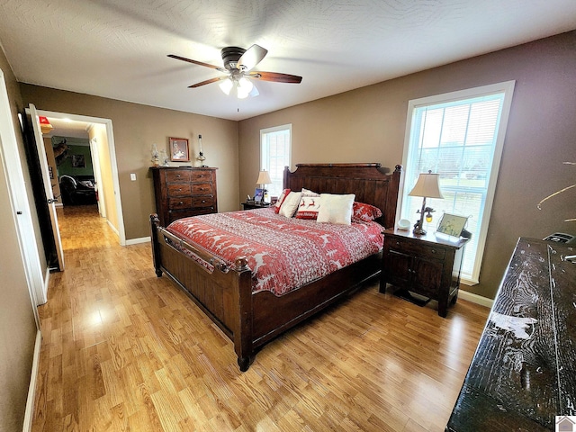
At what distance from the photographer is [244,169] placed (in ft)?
18.0

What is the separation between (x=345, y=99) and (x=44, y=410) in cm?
406

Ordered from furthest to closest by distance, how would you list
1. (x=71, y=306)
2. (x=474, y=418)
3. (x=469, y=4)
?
(x=71, y=306), (x=469, y=4), (x=474, y=418)

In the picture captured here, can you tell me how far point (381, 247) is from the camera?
283 centimetres

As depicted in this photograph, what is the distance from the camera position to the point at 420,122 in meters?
2.78

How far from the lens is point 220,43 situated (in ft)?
7.06

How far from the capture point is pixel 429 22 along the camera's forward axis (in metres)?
1.81

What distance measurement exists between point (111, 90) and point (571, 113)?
512cm

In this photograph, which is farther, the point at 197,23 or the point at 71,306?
the point at 71,306

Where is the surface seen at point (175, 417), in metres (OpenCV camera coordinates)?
(-0.62, 1.12, 1.35)

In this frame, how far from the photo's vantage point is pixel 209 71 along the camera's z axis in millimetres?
2773

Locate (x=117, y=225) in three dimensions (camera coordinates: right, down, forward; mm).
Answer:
(-3348, 186, 4762)

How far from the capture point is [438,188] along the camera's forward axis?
231 cm

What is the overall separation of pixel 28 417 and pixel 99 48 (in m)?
2.79

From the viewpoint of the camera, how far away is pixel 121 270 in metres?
3.22

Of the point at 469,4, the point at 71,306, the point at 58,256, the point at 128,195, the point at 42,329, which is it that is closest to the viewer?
the point at 469,4

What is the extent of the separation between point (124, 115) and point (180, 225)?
2.68 meters

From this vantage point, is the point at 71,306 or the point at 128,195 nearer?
the point at 71,306

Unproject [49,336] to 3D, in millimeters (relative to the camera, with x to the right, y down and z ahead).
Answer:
(-1925, 971, 1961)

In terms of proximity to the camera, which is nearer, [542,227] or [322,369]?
[322,369]

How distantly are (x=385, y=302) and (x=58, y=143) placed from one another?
468 inches

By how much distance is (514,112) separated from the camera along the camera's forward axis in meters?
2.19

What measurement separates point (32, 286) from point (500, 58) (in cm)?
467
